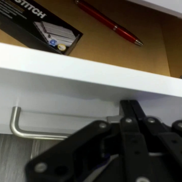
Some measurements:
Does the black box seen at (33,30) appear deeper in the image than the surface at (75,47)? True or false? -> false
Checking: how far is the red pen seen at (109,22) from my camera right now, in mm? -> 305 mm
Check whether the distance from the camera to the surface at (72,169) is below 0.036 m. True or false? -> false
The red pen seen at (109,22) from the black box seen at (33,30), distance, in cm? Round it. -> 13 cm
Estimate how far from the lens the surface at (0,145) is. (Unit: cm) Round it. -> 81 cm
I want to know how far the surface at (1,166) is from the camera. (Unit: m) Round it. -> 0.78 m
